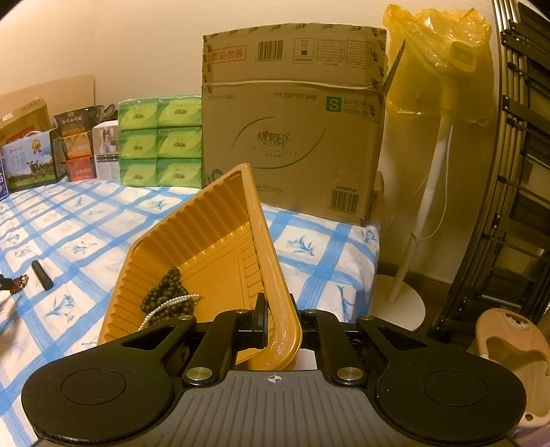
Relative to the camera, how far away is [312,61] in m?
0.382

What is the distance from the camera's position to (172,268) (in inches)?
13.37

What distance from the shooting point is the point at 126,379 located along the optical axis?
4.6 centimetres

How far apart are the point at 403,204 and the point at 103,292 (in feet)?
3.278

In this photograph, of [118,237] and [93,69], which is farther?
[93,69]

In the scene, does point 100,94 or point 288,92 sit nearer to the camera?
point 288,92

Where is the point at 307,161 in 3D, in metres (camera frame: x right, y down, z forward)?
(0.064, -0.148, 0.485)

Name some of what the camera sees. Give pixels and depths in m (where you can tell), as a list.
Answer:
- large cardboard box [292,127]: 0.461 m
- dark rack [521,171]
- bracelet [20,282]
- orange plastic tray [220,240]: 0.336 m
- pearl strand [161,307]

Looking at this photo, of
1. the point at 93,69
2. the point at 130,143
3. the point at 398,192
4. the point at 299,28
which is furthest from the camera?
the point at 93,69

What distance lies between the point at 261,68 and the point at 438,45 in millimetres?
473

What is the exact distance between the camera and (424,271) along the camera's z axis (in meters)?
1.009

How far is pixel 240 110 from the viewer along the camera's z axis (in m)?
0.490

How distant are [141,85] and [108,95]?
400mm

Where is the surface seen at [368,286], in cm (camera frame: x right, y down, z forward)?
(15.0, 7.8, 38.6)

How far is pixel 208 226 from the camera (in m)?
0.331

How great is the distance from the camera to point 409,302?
92.1 centimetres

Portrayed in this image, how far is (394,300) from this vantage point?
3.003 feet

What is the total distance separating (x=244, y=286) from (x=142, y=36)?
163.8 cm
